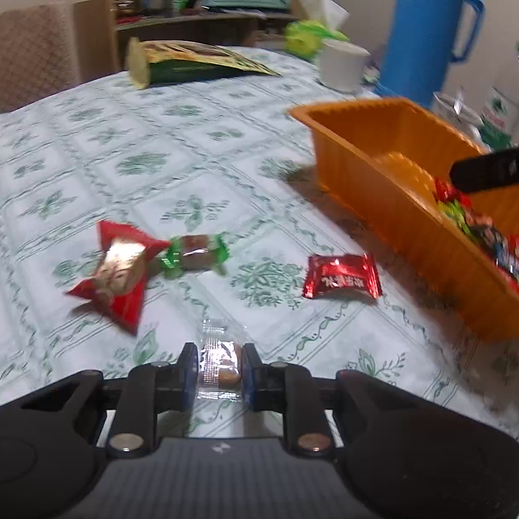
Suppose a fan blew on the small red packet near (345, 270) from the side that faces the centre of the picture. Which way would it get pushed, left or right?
right
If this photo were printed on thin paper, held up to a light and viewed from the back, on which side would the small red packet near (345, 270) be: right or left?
left
